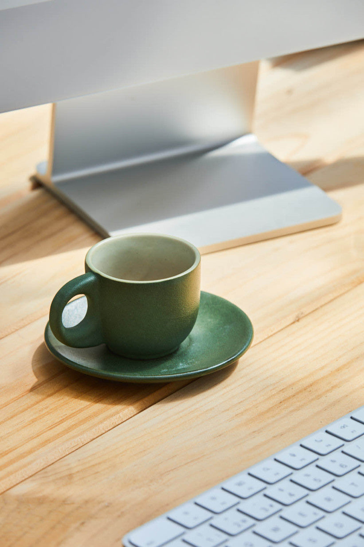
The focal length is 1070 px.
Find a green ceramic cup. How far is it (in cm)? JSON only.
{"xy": [133, 296], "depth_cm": 58.9}
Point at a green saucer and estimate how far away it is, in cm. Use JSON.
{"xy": [185, 362], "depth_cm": 61.1}
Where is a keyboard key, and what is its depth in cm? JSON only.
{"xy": [338, 525], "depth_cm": 50.1}
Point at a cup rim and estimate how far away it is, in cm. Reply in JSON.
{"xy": [141, 234], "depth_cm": 63.8}
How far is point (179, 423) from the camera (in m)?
0.582
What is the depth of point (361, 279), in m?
0.711
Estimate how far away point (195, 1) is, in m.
0.682
